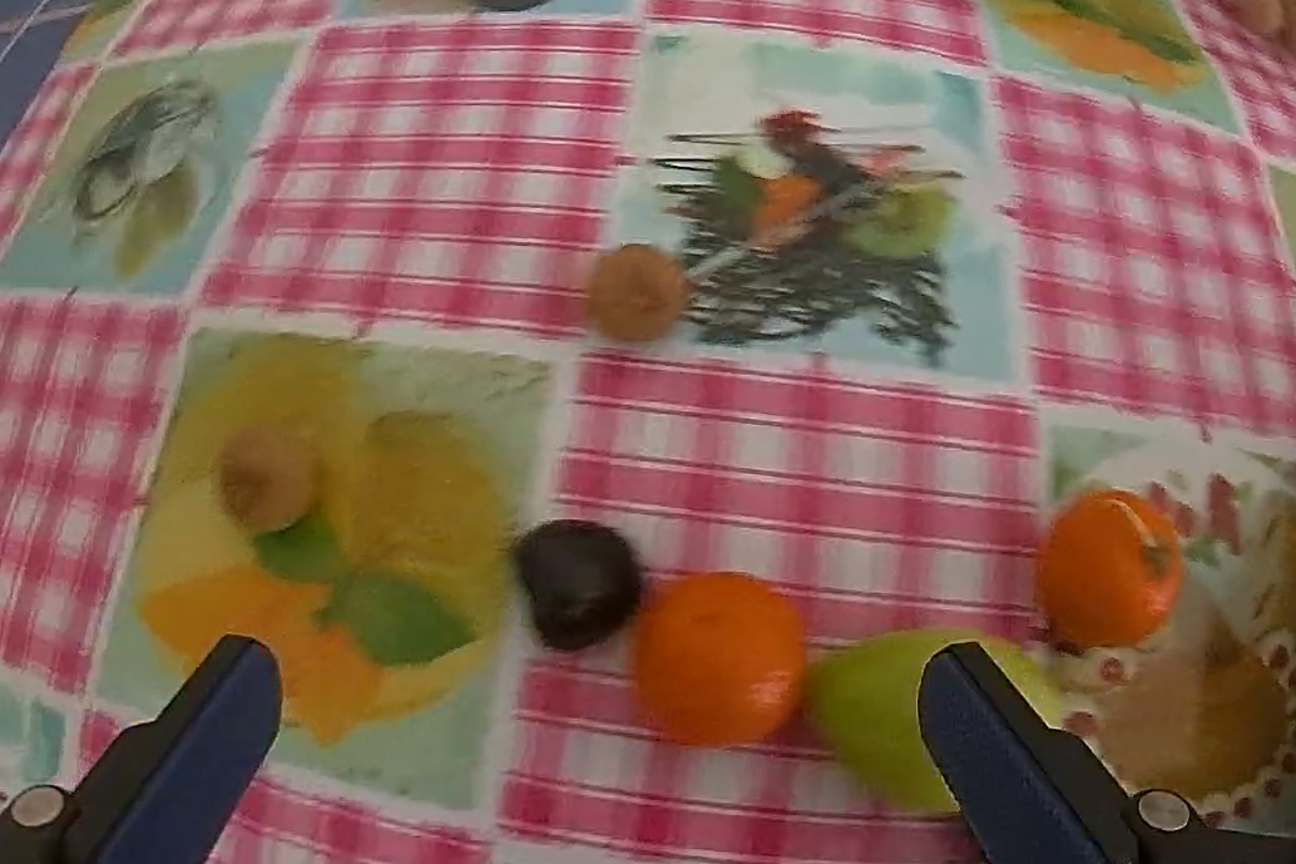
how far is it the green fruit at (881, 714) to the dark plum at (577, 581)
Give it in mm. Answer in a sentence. The actual distance between the green fruit and the dark plum is close to 67 millimetres.
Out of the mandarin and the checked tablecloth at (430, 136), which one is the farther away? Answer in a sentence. In this photo, of the mandarin and the checked tablecloth, the more distant one is the checked tablecloth.
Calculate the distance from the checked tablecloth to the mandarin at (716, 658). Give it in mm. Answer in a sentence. In the real scene, the checked tablecloth and the mandarin are separated by 179 millimetres, point to point.
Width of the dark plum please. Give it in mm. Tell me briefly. Width-wise, the dark plum comes in at 26 millimetres.
